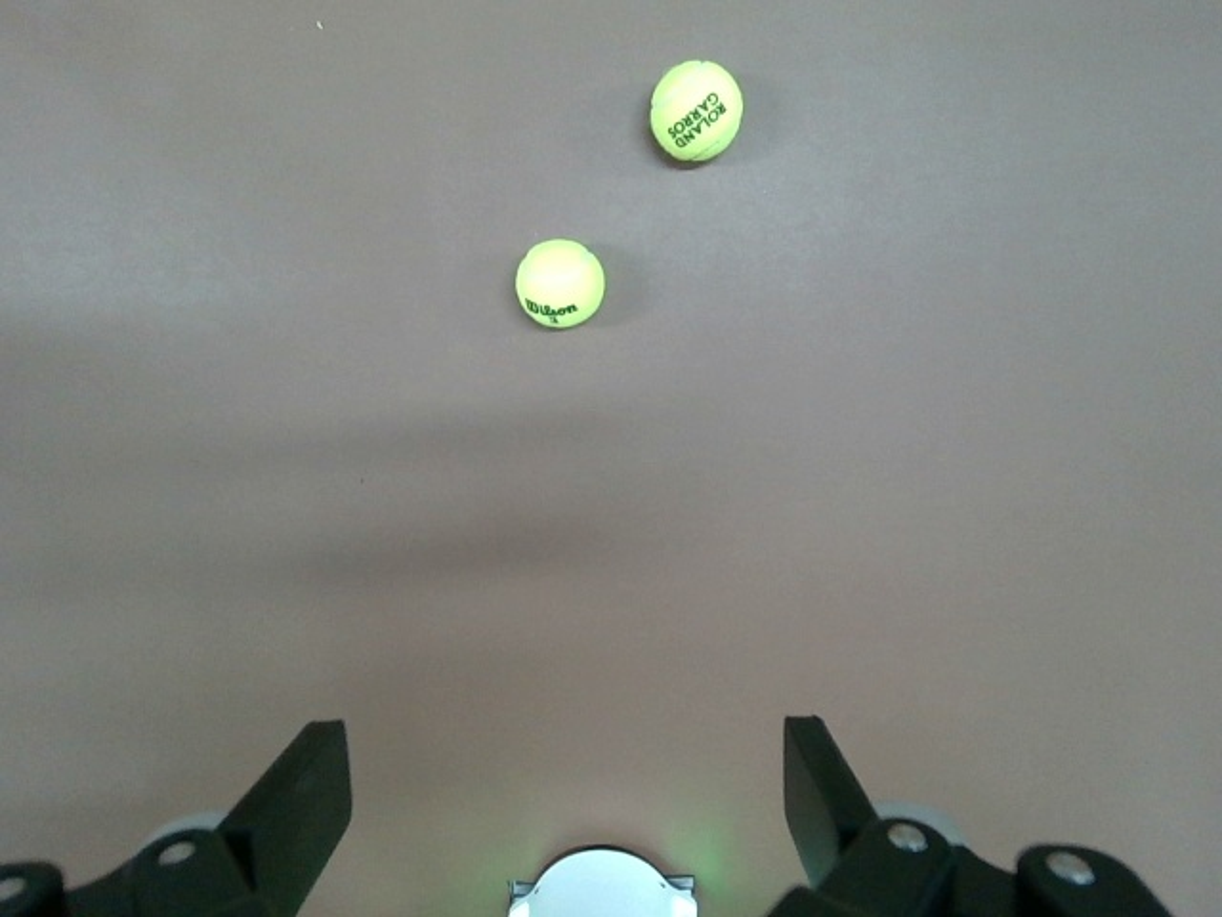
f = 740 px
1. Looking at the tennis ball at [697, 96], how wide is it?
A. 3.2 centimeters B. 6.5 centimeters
B
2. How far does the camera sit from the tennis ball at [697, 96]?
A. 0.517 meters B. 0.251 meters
A
